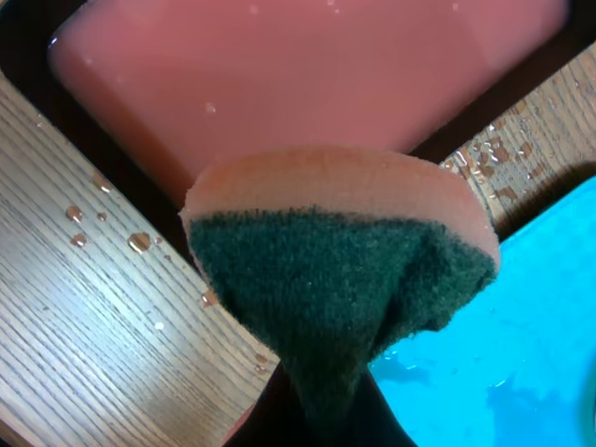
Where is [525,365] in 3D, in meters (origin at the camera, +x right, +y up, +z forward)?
(0.169, -0.105, 0.287)

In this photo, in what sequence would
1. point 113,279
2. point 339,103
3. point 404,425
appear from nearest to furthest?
point 339,103
point 113,279
point 404,425

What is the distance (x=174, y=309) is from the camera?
0.266m

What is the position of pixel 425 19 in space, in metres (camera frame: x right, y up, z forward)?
(0.073, 0.117, 0.225)

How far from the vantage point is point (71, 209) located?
9.74 inches

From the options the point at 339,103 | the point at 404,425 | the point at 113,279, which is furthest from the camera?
the point at 404,425

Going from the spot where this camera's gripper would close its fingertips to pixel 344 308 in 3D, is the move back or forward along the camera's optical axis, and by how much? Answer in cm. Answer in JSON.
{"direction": "back", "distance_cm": 2.9}

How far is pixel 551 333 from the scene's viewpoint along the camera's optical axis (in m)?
0.283

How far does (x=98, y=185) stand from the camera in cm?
24.5

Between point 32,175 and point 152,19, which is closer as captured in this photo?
point 152,19

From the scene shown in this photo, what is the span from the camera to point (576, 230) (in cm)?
26.3

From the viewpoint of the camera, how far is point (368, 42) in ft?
0.747

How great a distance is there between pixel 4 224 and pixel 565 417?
417mm

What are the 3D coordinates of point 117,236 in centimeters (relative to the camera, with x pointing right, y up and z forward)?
(-11.0, -0.8, 25.3)

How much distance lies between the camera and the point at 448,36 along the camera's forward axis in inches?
8.98

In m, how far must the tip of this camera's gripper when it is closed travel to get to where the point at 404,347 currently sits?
0.203

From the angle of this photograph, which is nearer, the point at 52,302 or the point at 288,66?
the point at 288,66

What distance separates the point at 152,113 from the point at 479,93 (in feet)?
0.629

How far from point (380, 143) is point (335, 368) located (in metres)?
0.195

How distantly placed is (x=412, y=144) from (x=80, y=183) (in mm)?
200

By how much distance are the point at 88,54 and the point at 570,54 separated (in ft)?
0.842

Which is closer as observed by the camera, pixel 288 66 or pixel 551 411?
pixel 288 66

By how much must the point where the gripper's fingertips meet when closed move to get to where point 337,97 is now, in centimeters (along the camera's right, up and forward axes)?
(1.9, 10.7, 13.9)

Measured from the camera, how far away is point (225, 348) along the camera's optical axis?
0.905ft

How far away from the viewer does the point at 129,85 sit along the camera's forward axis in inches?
8.93

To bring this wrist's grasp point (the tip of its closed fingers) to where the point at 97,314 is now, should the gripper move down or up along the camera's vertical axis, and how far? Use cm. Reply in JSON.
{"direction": "down", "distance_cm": 2.5}

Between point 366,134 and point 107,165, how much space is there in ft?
0.471
